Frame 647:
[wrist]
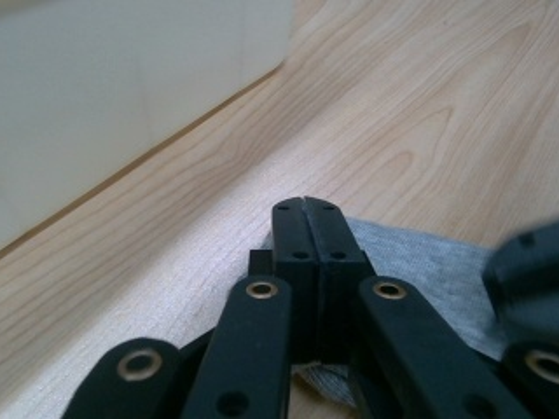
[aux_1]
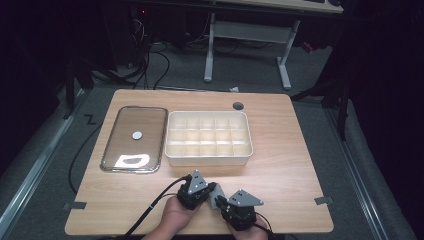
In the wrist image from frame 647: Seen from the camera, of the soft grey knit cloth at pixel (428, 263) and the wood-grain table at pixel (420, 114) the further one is the wood-grain table.
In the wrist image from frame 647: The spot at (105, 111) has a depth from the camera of 12.6 cm.
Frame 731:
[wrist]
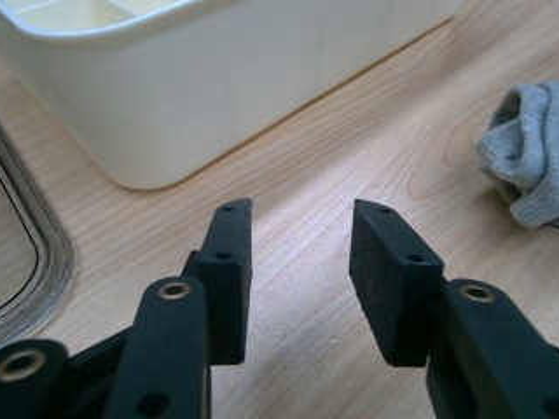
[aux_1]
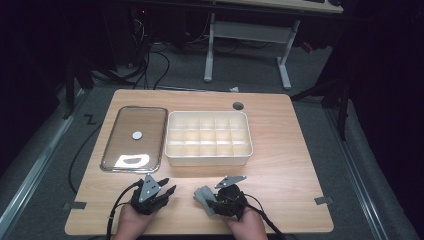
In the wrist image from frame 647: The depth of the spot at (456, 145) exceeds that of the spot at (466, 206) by 2.6 cm.
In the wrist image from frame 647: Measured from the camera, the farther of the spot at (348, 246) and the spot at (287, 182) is the spot at (287, 182).
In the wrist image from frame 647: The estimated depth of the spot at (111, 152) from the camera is 13.8 cm.
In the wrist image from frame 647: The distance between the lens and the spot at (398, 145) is 18.0 cm.
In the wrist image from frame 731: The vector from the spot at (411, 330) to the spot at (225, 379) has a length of 6.7 cm.
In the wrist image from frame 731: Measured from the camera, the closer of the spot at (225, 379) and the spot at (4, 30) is the spot at (225, 379).
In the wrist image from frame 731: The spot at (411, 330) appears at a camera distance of 7.6 cm.
